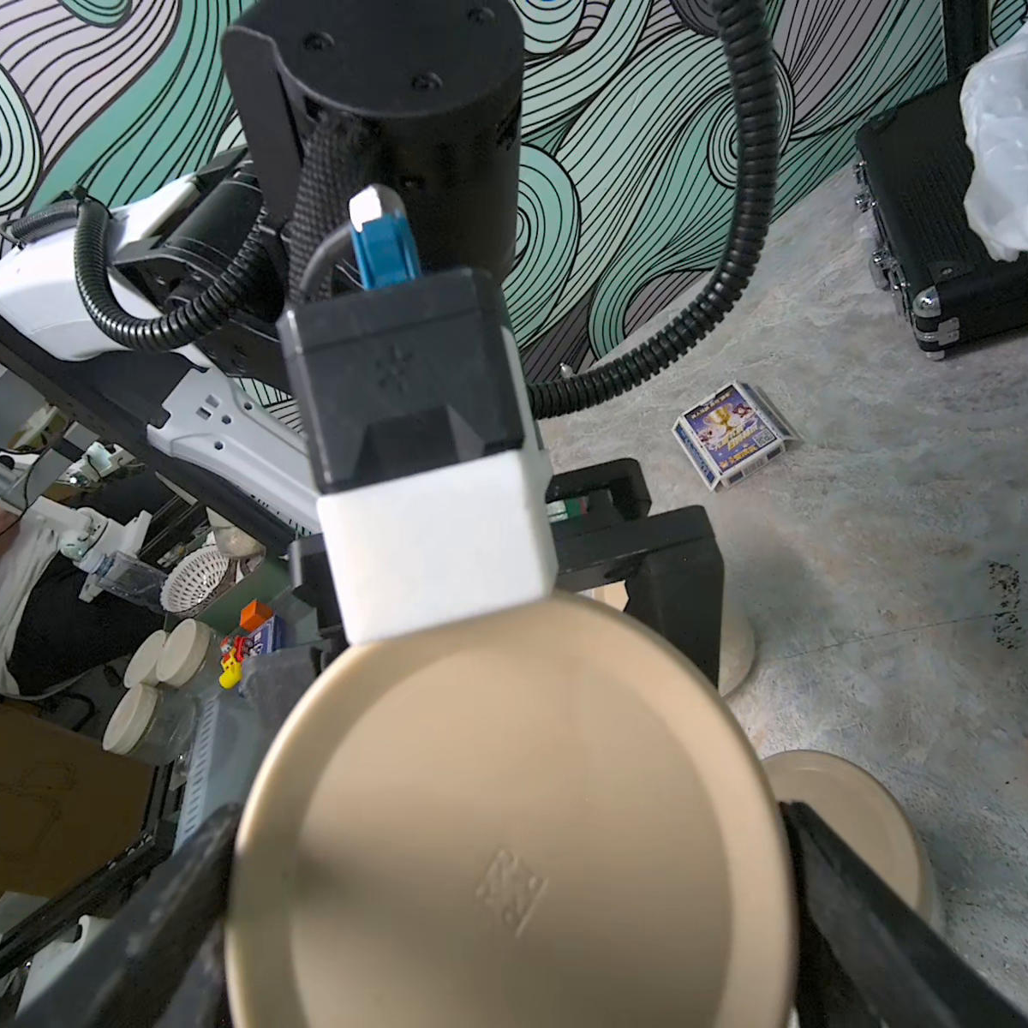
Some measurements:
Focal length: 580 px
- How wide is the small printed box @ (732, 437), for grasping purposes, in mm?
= 89
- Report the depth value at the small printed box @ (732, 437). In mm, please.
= 542
